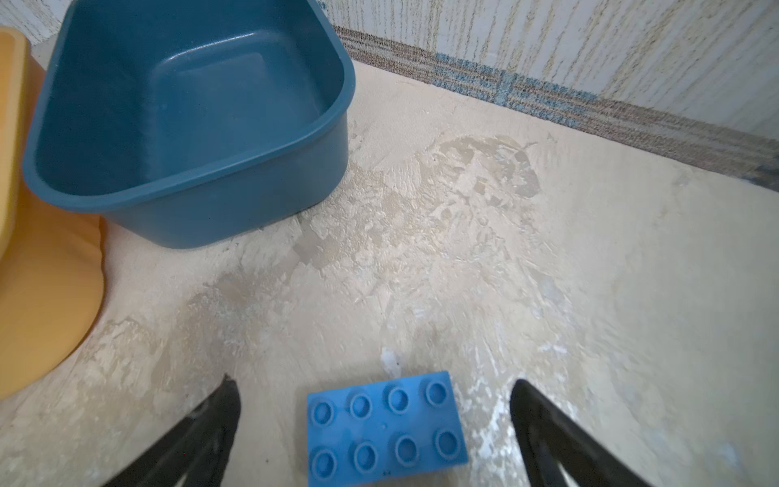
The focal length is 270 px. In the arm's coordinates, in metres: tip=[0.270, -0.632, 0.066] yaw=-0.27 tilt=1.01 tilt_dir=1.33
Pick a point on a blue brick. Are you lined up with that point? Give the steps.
Blue brick: pixel (386, 425)
Going straight down, the gripper lands at: (374, 395)
Gap right in the image ≈ 0.004 m
Gap up in the image ≈ -0.010 m
Image right, in the arm's axes = (cos(yaw), sin(yaw)) = (cos(-0.27), sin(-0.27)) = (0.964, -0.267)
Image up, in the arm's axes = (-sin(yaw), cos(yaw)) = (0.267, 0.964)
Move = gap right × image right + gap up × image up = 0.004 × (0.964, -0.267) + (-0.010) × (0.267, 0.964) = (0.001, -0.011) m
Goal = tip + move = (0.270, -0.632) + (0.001, -0.011) = (0.271, -0.643) m
Length of the move = √(0.001² + (-0.011)²) = 0.011 m
Lined up (within 0.02 m)? 0.011 < 0.02, so yes
